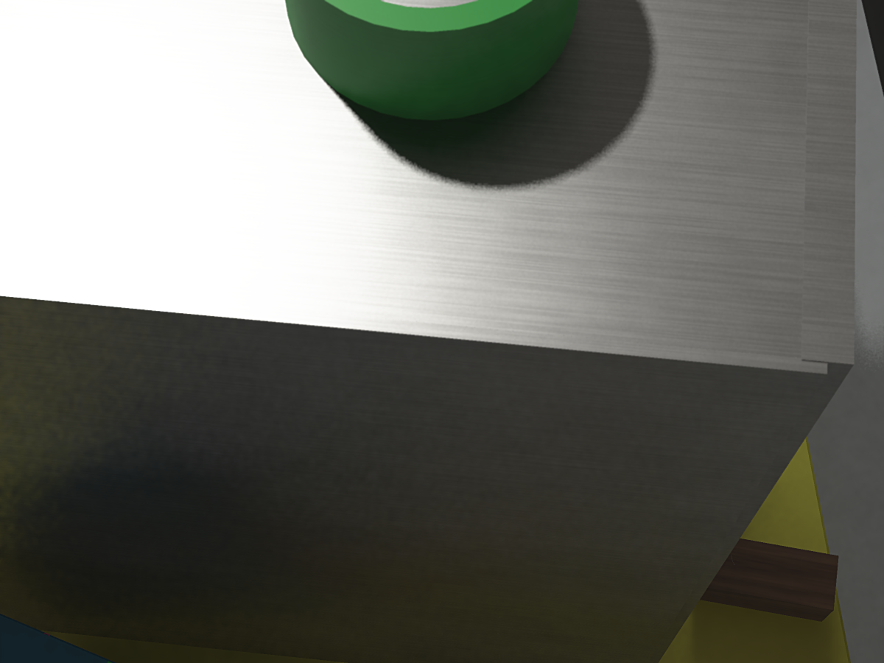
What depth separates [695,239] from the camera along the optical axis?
18.02 inches

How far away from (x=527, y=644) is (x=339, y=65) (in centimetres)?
45.9

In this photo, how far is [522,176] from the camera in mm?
466

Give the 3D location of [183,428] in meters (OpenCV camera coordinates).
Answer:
(-0.091, 0.034, 0.551)

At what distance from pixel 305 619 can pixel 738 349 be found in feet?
1.486

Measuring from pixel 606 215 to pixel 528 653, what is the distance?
0.455 m

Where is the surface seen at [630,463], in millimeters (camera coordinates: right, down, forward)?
(64, 45, 535)

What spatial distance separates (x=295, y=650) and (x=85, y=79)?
0.522 m

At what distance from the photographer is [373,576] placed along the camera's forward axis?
73.1 centimetres

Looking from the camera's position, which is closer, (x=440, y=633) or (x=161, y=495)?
(x=161, y=495)

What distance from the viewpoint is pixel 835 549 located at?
167.2 centimetres

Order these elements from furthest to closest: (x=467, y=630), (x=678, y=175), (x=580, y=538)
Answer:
1. (x=467, y=630)
2. (x=580, y=538)
3. (x=678, y=175)

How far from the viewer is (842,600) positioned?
5.416 ft

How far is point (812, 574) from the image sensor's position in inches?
36.78

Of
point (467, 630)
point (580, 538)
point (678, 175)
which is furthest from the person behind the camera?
point (467, 630)

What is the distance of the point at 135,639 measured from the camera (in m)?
0.953

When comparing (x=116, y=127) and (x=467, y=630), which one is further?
(x=467, y=630)

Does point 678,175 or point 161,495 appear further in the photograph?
point 161,495

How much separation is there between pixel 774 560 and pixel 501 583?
11.07 inches

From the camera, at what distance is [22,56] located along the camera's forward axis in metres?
0.483

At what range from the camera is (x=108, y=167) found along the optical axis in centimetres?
46.8

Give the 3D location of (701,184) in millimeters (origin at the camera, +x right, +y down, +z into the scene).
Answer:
(77, -43, 464)

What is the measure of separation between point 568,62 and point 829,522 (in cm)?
129.2
